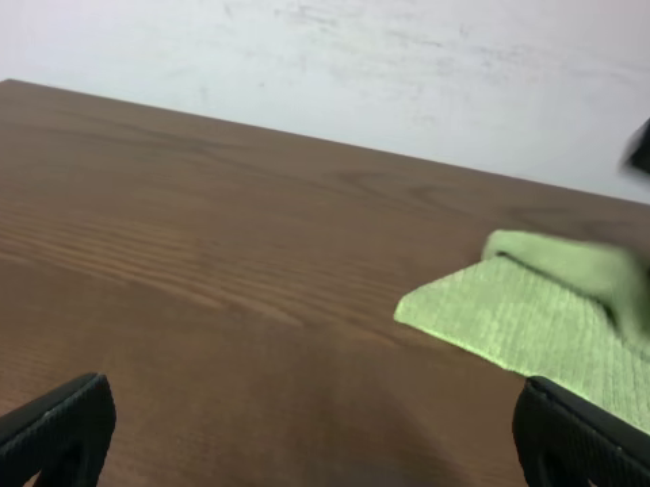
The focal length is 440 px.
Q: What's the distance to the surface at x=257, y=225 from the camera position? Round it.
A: About 43 cm
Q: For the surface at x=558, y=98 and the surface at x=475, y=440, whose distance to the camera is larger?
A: The surface at x=558, y=98
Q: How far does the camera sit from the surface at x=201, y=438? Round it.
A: About 25 cm
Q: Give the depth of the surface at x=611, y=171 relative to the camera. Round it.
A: About 60 cm
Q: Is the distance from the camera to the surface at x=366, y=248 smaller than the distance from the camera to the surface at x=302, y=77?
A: Yes
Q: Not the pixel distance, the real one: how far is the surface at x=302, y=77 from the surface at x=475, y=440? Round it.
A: About 50 cm
